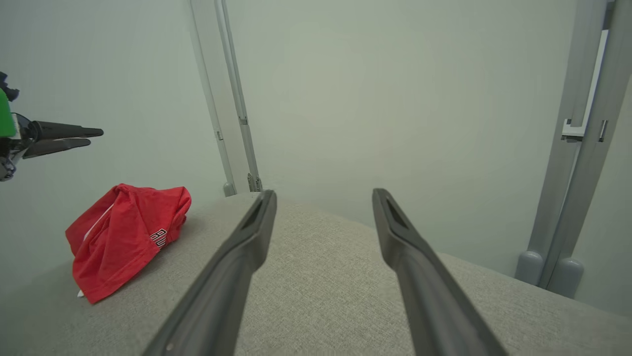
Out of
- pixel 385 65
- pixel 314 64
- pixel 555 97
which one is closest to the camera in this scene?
pixel 555 97

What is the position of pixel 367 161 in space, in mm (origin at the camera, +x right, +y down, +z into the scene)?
(135, -39, 631)

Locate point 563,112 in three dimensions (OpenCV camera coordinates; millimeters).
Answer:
(387, -101, 362)

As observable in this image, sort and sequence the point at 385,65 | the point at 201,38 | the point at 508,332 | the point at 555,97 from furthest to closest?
1. the point at 201,38
2. the point at 385,65
3. the point at 555,97
4. the point at 508,332

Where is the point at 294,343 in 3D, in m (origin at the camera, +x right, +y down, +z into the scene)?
(-0.018, 0.139, 0.200)

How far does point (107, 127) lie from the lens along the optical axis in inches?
25.19

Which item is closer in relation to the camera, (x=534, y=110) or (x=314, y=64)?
(x=534, y=110)

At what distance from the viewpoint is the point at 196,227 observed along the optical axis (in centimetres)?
41.5

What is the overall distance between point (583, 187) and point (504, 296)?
30.0 cm

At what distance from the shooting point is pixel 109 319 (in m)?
0.244

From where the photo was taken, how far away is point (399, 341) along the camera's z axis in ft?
0.632

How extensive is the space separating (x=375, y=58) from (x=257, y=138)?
532 millimetres

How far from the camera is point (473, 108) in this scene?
1.455 ft

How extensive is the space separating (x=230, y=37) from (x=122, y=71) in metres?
0.359

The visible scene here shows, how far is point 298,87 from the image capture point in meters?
0.703

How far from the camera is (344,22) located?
21.69 inches

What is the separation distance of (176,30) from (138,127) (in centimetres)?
32.3

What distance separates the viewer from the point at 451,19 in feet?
1.378

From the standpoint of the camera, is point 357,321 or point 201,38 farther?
point 201,38

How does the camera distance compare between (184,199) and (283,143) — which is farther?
(283,143)

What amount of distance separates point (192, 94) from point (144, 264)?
2.138 ft

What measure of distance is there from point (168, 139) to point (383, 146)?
648 mm

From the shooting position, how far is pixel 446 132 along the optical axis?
0.488 metres
